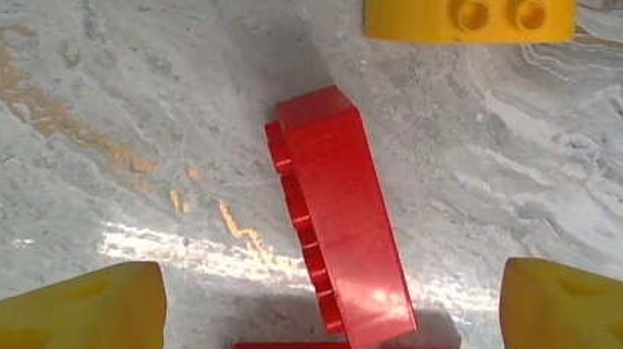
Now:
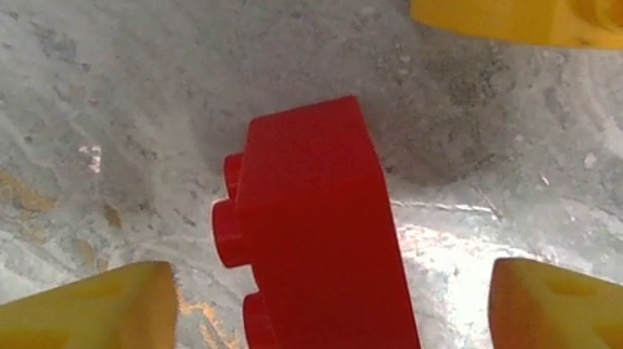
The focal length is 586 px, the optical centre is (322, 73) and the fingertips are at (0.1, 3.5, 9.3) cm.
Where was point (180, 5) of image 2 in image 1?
[232, 37]
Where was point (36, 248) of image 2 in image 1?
[143, 197]
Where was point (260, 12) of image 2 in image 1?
[278, 39]
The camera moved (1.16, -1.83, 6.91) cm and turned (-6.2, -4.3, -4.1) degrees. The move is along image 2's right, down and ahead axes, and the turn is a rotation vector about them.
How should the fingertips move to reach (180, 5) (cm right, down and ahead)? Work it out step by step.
Same point in image 1: (232, 37)
Lens distortion: small
Without the rotation = (232, 37) rotated by (6.2, 4.3, 4.1) degrees = (281, -32)
Parallax in x = 281 - 180 = 101 px
Pixels from centre = 281 - 322 = -41 px
Depth = (focal length * move right - pixels from centre * move ahead) / parallax = (586 * 1.16 - (-41) * 6.91) / 101 = (679.76 - (-283.31)) / 101 = 963.07 / 101 = 9.5 cm
Right of the camera = (x - centre x) * depth / focal length = (180 - 322) * 9.5 / 586 = -2.3 cm
Down from the camera = (y - centre y) * depth / focal length = (5 - 73) * 9.5 / 586 = -1.1 cm
Offset = (right, down, depth) - fingertips = (-2.3, -1.1, 9.5) - (0.1, 3.5, 9.3) = (-2.4, -4.6, 0.2) cm
Would closing now pinch that exact spot? no
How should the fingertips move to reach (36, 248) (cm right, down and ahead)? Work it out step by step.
Same point in image 1: (143, 197)
Lens distortion: small
Without the rotation = (143, 197) rotated by (6.2, 4.3, 4.1) degrees = (187, 119)
Parallax in x = 187 - 36 = 151 px
Pixels from centre = 187 - 322 = -135 px
Depth = (focal length * move right - pixels from centre * move ahead) / parallax = (586 * 1.16 - (-135) * 6.91) / 151 = (679.76 - (-932.85)) / 151 = 1612.61 / 151 = 10.7 cm
Right of the camera = (x - centre x) * depth / focal length = (36 - 322) * 10.7 / 586 = -5.2 cm
Down from the camera = (y - centre y) * depth / focal length = (248 - 73) * 10.7 / 586 = 3.2 cm
Offset = (right, down, depth) - fingertips = (-5.2, 3.2, 10.7) - (0.1, 3.5, 9.3) = (-5.3, -0.3, 1.4) cm
Would closing now pinch that exact spot? no
